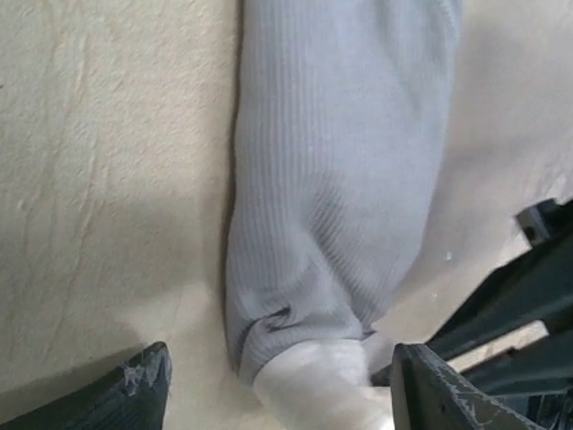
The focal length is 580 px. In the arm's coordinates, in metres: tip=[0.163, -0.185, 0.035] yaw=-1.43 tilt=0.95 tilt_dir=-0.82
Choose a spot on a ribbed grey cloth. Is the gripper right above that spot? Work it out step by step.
Ribbed grey cloth: at (352, 8)
Going straight down, the gripper lands at: (210, 318)
Gap right in the picture ~ 0.046 m
Gap up in the picture ~ 0.085 m
Picture right, in the arm's axes = (cos(yaw), sin(yaw)) = (cos(-1.43), sin(-1.43)) = (0.140, -0.990)
Picture up, in the arm's axes = (-sin(yaw), cos(yaw)) = (0.990, 0.140)
Move = gap right * picture right + gap up * picture up = 0.046 * (0.140, -0.990) + 0.085 * (0.990, 0.140) = (0.091, -0.034) m
New position = tip + move = (0.163, -0.185) + (0.091, -0.034) = (0.254, -0.219) m
Distance to move = sqrt(0.091**2 + (-0.034)**2) = 0.097 m
Lined up (within 0.02 m)? 0.097 >= 0.02, so no
